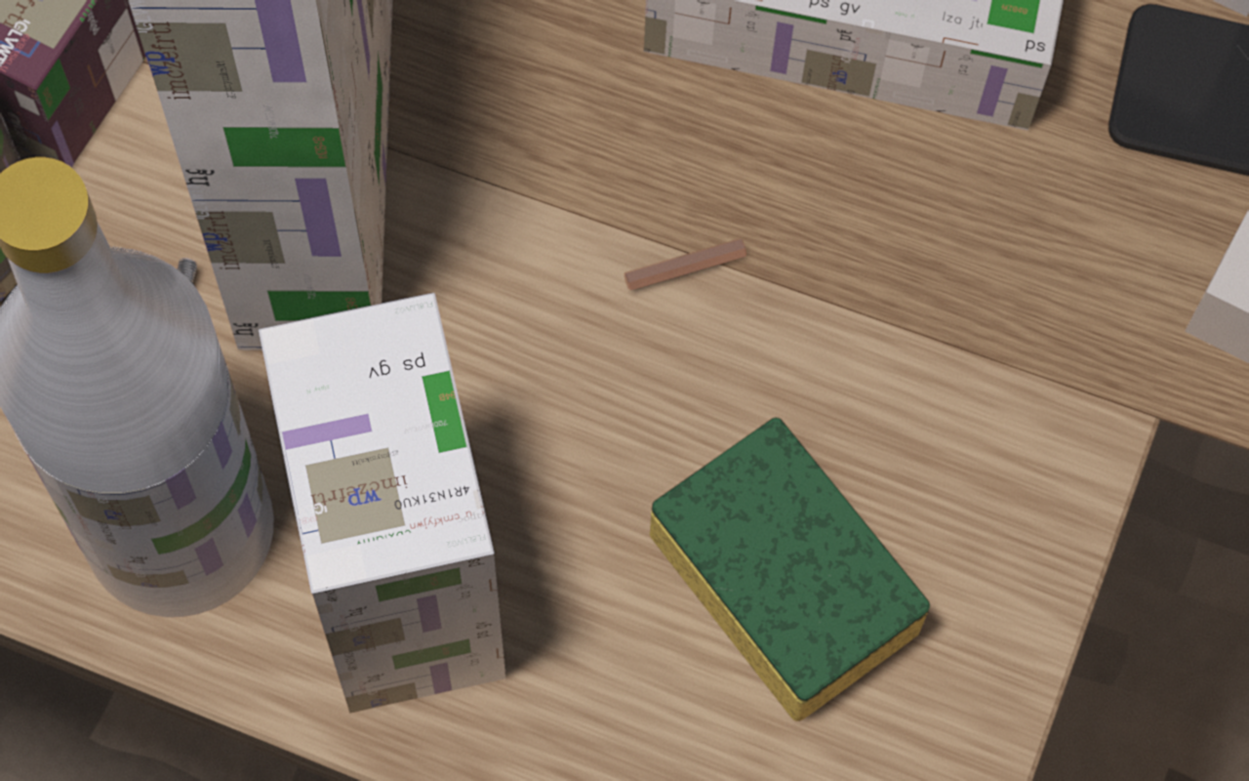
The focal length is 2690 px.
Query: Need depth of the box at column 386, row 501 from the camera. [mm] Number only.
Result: 908
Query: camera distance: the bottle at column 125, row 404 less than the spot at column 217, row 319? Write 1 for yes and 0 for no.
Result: 1
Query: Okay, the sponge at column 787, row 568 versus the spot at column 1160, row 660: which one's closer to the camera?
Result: sponge at column 787, row 568
